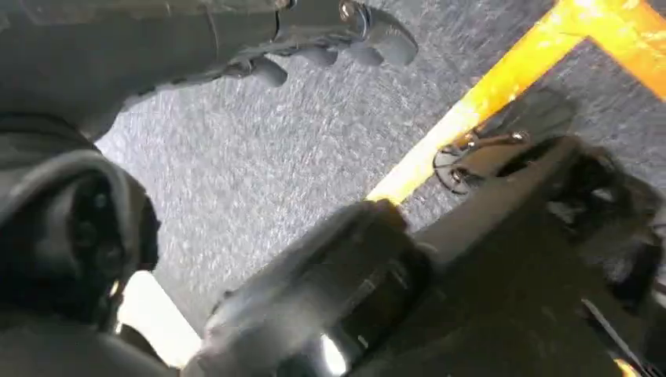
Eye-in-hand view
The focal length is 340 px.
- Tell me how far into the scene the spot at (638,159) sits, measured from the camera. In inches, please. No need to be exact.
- 15 inches.
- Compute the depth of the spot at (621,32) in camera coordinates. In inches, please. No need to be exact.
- 14 inches.
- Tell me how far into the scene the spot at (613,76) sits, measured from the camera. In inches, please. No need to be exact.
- 14 inches.
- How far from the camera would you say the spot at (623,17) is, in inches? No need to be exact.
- 14 inches.
